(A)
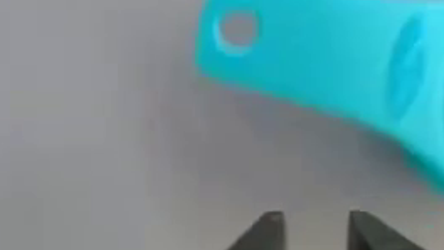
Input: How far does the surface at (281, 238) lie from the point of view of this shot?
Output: The camera sees the surface at (281, 238) at a depth of 3.6 in.
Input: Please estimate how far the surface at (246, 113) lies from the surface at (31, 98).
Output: Between the surface at (246, 113) and the surface at (31, 98), the distance is 2.5 in.
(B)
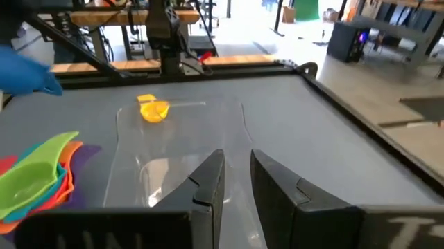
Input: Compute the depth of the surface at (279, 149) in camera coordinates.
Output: The surface at (279, 149) sits 15.2 in from the camera.
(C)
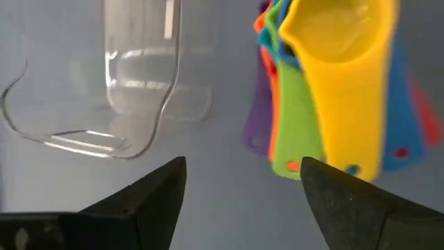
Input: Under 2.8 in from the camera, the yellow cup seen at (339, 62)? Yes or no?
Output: No
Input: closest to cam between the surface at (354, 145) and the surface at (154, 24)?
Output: Comparing the surface at (354, 145) and the surface at (154, 24), the smaller distance from the camera belongs to the surface at (354, 145).
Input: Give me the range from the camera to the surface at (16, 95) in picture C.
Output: The surface at (16, 95) in picture C sits 13.7 in from the camera.
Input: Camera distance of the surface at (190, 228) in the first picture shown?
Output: The surface at (190, 228) in the first picture shown appears at a camera distance of 6.7 in.
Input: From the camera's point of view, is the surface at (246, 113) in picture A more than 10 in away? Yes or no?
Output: No
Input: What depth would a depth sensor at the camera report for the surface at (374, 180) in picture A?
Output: Along the camera's viewing axis, the surface at (374, 180) in picture A is 7.2 in out.
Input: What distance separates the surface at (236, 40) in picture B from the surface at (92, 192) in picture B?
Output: The estimated distance from the surface at (92, 192) in picture B to the surface at (236, 40) in picture B is 140.7 in.
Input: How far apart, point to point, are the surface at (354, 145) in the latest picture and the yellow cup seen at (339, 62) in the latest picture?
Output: The surface at (354, 145) in the latest picture and the yellow cup seen at (339, 62) in the latest picture are 2.2 in apart.
